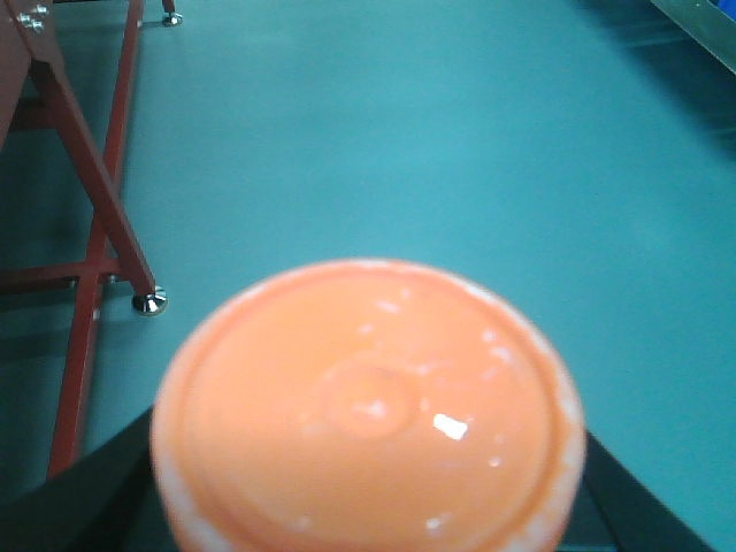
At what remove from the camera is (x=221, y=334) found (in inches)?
4.47

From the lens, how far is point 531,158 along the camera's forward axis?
167.6cm

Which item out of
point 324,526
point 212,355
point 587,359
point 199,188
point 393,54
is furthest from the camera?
point 393,54

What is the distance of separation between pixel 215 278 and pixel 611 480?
4.450 feet

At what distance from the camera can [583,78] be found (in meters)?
1.944

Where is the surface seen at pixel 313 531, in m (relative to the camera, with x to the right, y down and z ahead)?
(-0.006, 0.042, 0.086)

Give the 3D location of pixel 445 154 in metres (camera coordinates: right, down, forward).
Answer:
(0.269, -0.287, 1.693)

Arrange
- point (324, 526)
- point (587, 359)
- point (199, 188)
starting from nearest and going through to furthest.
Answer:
point (324, 526)
point (587, 359)
point (199, 188)

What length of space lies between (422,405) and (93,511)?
0.058 m

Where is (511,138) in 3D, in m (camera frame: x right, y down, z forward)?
(0.475, -0.342, 1.737)

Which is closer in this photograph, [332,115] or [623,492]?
[623,492]

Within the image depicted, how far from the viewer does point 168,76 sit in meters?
2.012

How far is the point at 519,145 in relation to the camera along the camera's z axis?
1715 mm

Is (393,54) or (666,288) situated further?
(393,54)

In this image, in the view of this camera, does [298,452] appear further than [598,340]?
No

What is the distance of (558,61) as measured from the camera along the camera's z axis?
2.018 meters

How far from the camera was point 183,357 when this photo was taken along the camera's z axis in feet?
0.372

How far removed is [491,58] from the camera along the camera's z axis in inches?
80.42

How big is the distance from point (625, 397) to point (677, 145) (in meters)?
0.916

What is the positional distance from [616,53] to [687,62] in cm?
23.1

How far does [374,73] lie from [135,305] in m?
1.155

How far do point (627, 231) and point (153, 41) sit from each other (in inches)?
70.29

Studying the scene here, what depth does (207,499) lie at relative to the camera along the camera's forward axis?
0.302ft
